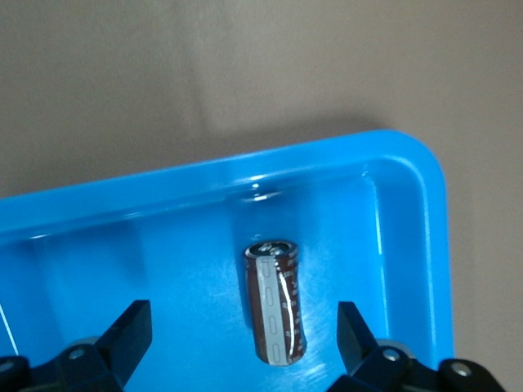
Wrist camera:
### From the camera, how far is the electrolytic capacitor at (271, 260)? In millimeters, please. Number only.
155

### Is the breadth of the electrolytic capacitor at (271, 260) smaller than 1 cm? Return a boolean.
false

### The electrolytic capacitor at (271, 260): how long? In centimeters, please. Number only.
6.5

